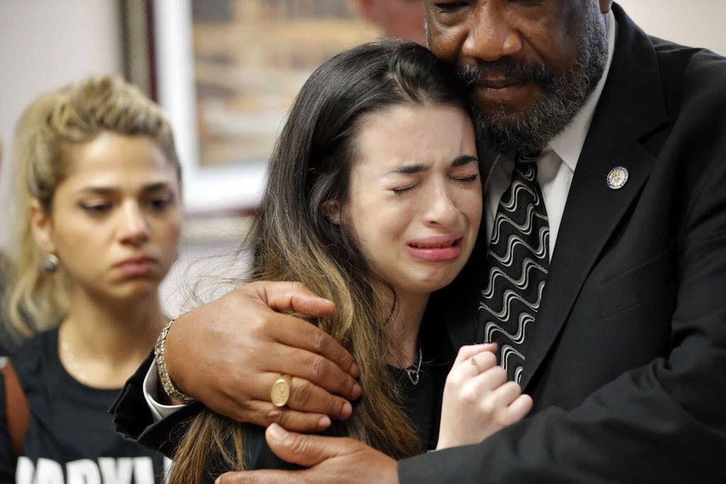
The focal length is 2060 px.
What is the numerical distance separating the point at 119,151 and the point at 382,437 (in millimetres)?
2128

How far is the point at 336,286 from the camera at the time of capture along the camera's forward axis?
3.70 meters

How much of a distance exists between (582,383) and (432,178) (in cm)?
50

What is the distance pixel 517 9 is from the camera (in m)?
3.51

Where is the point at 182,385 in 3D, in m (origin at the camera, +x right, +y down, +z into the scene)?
(-0.32, 0.26, 3.67)

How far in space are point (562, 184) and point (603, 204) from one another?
0.92 feet

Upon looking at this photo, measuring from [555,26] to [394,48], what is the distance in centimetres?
46

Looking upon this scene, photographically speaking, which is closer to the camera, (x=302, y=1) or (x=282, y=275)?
(x=282, y=275)

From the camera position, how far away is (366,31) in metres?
8.28

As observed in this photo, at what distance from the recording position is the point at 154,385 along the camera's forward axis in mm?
4004

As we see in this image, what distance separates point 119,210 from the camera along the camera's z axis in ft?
17.7

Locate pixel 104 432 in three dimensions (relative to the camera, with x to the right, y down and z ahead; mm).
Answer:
(-641, 472, 5090)

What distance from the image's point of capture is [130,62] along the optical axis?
8.27 metres

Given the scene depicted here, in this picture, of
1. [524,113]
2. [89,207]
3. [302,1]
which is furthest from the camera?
[302,1]

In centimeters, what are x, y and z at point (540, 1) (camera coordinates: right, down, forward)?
(30, -41, 351)

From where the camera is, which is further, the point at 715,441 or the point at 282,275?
the point at 282,275

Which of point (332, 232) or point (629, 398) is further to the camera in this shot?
point (332, 232)

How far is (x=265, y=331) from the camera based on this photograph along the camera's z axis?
3.46 meters

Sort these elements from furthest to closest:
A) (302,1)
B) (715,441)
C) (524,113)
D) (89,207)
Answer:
(302,1) → (89,207) → (524,113) → (715,441)

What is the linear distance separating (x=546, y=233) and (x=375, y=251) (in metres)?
0.33

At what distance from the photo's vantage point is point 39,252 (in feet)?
19.9

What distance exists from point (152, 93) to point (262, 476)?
5081 mm

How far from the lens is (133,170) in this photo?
215 inches
